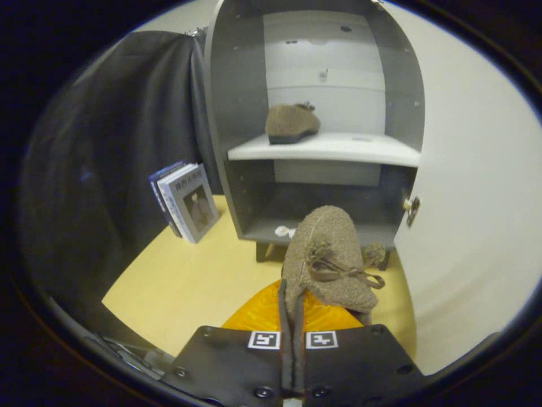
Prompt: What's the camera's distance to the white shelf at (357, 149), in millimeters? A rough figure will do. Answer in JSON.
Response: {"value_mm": 261}

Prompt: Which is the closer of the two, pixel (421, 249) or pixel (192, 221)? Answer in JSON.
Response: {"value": "pixel (421, 249)"}

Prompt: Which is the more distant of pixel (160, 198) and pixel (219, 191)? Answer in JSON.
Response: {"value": "pixel (219, 191)"}

